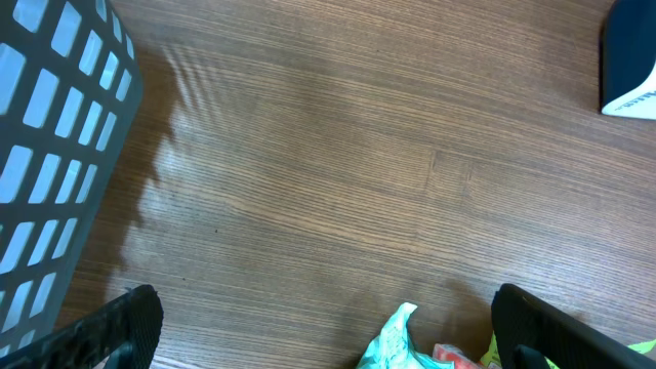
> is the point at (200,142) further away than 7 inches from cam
yes
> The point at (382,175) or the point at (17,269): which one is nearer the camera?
the point at (17,269)
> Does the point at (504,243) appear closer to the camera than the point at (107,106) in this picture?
no
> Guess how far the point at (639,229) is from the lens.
12.5 inches
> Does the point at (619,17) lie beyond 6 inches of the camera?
yes
